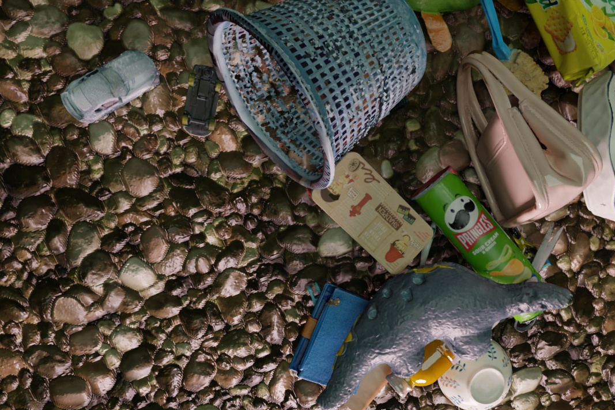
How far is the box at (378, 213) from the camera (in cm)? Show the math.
Opposite edges: (335, 166), (423, 249)
Actual size across the view ~ 16.6 cm
Size in pixels = sqrt((423 - 335)**2 + (249 - 166)**2) = 121 px
Focal length ~ 530 px
Distance from the camera = focal length * actual size / size in pixels = 530 * 16.6 / 121 = 72.7 cm
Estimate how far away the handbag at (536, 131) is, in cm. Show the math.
Opposite edges: (461, 61), (586, 187)
Actual size across the view ~ 23.1 cm
Size in pixels = sqrt((586 - 461)**2 + (187 - 61)**2) = 177 px
Distance from the camera = focal length * actual size / size in pixels = 530 * 23.1 / 177 = 69.2 cm
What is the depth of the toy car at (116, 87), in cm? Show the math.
Opposite edges: (67, 111), (153, 60)
Actual size across the view ~ 12.6 cm
Size in pixels = sqrt((153 - 67)**2 + (111 - 60)**2) = 100 px
Distance from the camera = focal length * actual size / size in pixels = 530 * 12.6 / 100 = 66.8 cm
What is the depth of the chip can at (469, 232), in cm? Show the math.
Opposite edges: (430, 179), (517, 282)
Actual size across the view ~ 18.9 cm
Size in pixels = sqrt((517 - 430)**2 + (282 - 179)**2) = 135 px
Distance from the camera = focal length * actual size / size in pixels = 530 * 18.9 / 135 = 74.2 cm
